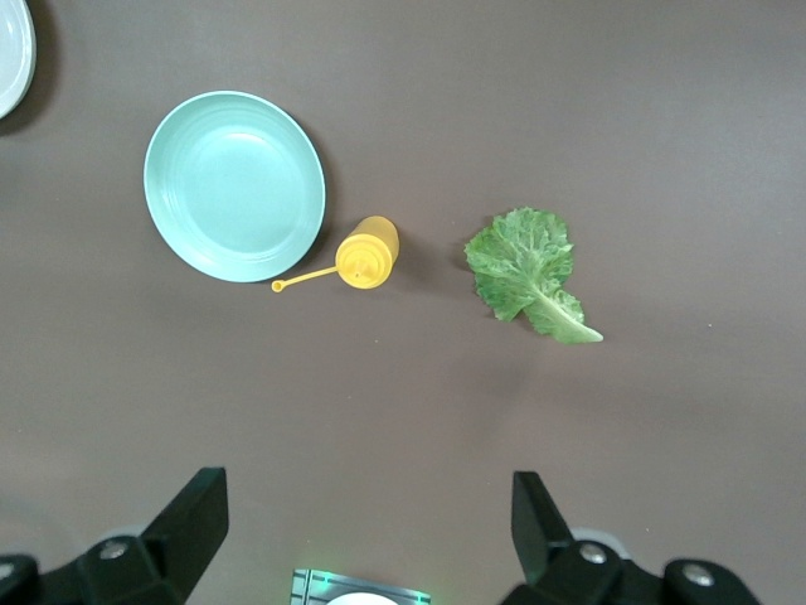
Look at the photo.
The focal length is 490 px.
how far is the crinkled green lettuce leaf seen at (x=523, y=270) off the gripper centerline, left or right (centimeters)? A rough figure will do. 14 centimeters to the right, roughly.
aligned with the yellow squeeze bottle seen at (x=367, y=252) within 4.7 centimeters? Nope.
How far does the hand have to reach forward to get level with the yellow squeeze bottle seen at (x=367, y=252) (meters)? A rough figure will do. 0.25 meters forward.
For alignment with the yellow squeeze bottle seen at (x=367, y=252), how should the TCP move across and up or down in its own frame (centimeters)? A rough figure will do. Go 2 centimeters to the left and 7 centimeters up.
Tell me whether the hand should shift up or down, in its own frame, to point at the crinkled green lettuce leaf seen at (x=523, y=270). It's up.
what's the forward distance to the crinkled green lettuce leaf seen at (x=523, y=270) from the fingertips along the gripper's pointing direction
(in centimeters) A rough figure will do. About 37 centimeters, forward only.
